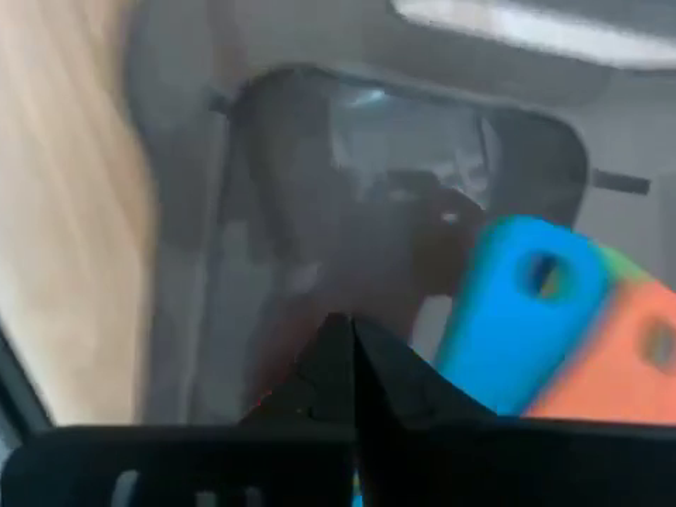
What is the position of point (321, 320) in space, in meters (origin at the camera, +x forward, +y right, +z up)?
(0.163, -0.006, -0.024)

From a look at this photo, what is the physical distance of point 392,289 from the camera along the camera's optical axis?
163mm

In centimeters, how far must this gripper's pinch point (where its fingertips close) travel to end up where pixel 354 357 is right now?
2.2

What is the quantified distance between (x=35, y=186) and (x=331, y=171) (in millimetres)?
93

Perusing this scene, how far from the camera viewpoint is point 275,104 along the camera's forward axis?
140 mm

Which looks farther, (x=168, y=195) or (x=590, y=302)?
(x=168, y=195)

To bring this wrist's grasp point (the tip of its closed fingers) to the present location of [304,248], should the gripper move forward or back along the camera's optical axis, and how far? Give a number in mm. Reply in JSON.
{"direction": "forward", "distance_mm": 45}

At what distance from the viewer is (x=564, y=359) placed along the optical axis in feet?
0.34

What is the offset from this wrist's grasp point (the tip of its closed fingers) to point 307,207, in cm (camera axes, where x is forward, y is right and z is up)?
(4.1, -1.1, 3.4)

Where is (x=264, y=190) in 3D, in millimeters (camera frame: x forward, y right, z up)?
(147, -24, 20)

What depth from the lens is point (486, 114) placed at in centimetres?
15.0

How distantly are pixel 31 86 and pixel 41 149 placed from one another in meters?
0.02

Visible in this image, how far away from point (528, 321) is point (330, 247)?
71 mm

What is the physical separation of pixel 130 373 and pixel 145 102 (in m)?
0.09

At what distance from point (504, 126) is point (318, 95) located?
6.1 cm

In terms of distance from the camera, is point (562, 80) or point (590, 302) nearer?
point (590, 302)

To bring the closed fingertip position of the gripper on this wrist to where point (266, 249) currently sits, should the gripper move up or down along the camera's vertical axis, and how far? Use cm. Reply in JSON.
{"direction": "up", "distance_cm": 2.0}

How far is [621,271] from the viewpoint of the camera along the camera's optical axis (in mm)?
109

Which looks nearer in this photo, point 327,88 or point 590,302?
point 590,302

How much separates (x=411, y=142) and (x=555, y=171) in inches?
1.99

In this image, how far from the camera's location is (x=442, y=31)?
14.1 centimetres

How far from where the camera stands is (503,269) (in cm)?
10.4

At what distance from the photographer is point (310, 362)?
79 millimetres

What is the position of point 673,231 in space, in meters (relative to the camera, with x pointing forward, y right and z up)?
(0.172, 0.119, 0.008)

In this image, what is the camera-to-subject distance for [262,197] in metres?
0.15
